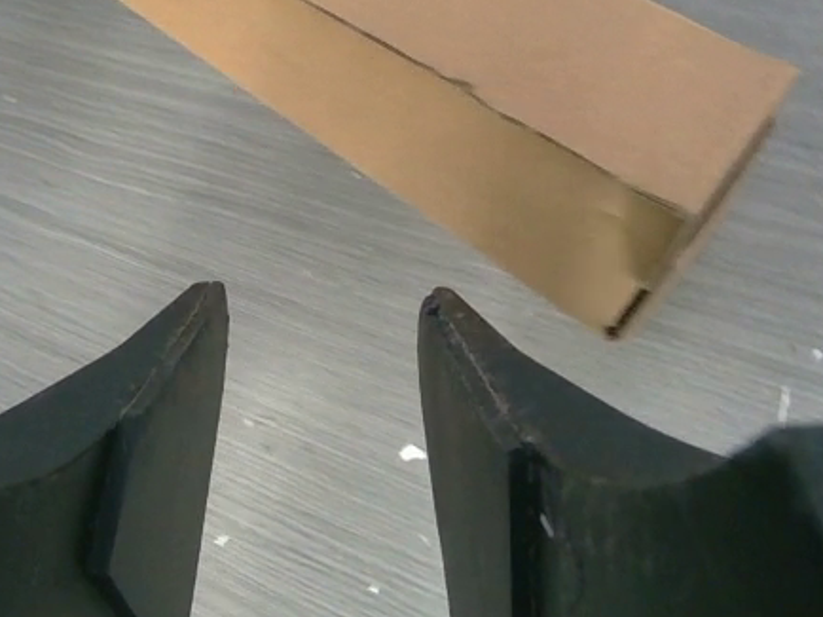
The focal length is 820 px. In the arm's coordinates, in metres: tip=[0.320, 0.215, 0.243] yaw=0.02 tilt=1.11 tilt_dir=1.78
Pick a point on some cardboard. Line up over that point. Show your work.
Cardboard: at (558, 116)
Spot straight below the gripper: (513, 341)
Error right in the picture ≈ 0.042 m
Error up in the picture ≈ 0.042 m
Picture right, in the arm's axes = (cos(yaw), sin(yaw)) = (cos(0.02), sin(0.02)) = (1.000, 0.020)
Picture up, in the arm's axes = (-sin(yaw), cos(yaw)) = (-0.020, 1.000)
Move = error right × picture right + error up × picture up = 0.042 × (1.000, 0.020) + 0.042 × (-0.020, 1.000) = (0.041, 0.043) m
Goal = tip + move = (0.320, 0.215) + (0.041, 0.043) = (0.361, 0.258) m
Length of the move = √(0.041² + 0.043²) = 0.059 m
Lined up to begin with (within 0.02 m)? 0.059 ≥ 0.02, so no
